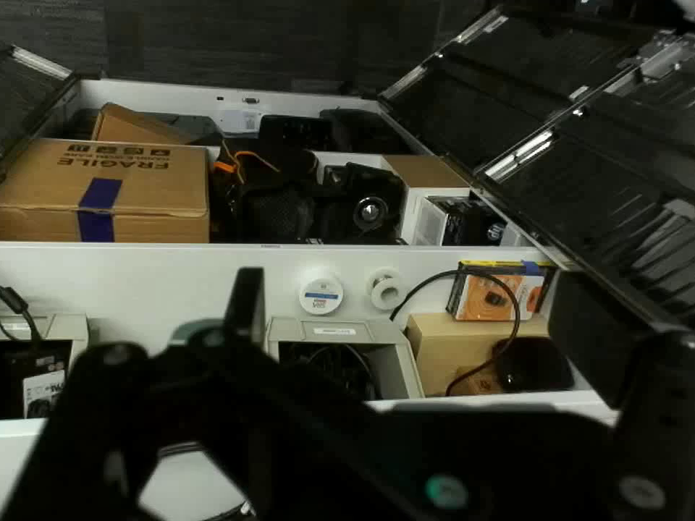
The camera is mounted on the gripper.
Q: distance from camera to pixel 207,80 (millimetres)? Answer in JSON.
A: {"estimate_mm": 1633}
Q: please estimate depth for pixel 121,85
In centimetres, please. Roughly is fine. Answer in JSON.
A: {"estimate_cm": 142}
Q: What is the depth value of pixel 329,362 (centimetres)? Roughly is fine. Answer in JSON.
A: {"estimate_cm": 75}
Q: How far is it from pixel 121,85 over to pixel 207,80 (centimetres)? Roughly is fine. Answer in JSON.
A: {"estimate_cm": 29}
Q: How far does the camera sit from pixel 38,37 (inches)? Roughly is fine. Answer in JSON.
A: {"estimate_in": 58}
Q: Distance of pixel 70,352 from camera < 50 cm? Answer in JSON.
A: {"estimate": false}
